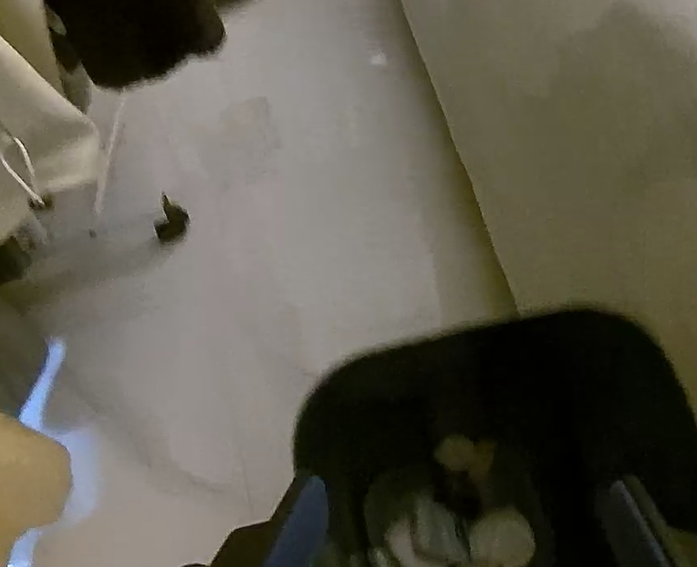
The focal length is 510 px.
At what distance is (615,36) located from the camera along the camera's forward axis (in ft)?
0.901

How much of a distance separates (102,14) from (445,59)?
1.401ft

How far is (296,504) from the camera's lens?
0.100 meters

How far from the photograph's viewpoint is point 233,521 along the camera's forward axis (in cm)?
48.6

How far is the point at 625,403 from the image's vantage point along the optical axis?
0.287m

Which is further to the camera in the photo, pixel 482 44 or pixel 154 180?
pixel 154 180

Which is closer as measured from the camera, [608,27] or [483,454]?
[608,27]

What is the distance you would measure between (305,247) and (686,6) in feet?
1.656

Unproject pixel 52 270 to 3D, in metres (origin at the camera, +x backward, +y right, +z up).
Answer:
(-0.660, -0.447, 0.034)

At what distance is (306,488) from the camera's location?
0.350ft

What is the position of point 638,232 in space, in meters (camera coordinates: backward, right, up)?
(-0.267, 0.171, 0.036)

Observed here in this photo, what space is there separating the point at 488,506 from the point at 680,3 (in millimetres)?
456

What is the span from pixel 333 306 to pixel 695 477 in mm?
441

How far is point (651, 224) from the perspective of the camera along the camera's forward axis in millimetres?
253

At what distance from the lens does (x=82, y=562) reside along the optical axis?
46.9 centimetres

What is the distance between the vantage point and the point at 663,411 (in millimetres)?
250

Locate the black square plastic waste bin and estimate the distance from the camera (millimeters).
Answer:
[385,382], 252 millimeters
